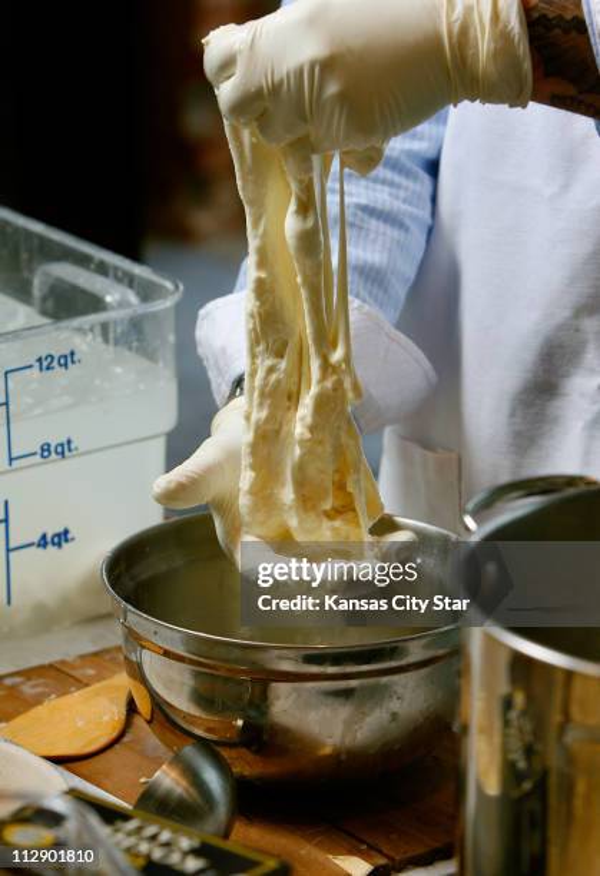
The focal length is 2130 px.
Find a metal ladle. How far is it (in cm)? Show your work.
Location: (194, 790)
Edge pixels: (146, 785), (235, 796)
Span in pixels = sqrt((235 - 146)**2 + (796 - 785)**2) = 90 px
Actual span ~ 5.3 cm
Distance = focal length * actual span / span in pixels = 2130 * 5.3 / 90 = 125.4 cm
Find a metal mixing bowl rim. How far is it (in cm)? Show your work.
Location: (261, 643)
Edge pixels: (103, 583), (456, 631)
Span in pixels = sqrt((456 - 103)**2 + (631 - 583)**2) = 356 px
Actual span ~ 21.0 cm
Distance = focal length * actual span / span in pixels = 2130 * 21.0 / 356 = 125.6 cm
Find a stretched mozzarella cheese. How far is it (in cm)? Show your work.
Location: (298, 357)
Edge pixels: (278, 151), (312, 540)
Span in pixels = sqrt((312 - 278)**2 + (540 - 151)**2) = 390 px
Actual span ~ 25.3 cm
Distance = focal length * actual span / span in pixels = 2130 * 25.3 / 390 = 138.2 cm
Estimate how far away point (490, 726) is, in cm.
105.0
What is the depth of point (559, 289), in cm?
162.5
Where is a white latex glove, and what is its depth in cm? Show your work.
Location: (212, 477)
Edge pixels: (221, 546), (231, 401)
Span in pixels = sqrt((231 - 221)**2 + (546 - 401)**2) = 145 px
Actual span ~ 9.6 cm
Distance = focal length * actual span / span in pixels = 2130 * 9.6 / 145 = 141.0 cm
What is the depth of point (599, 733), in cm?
101.4
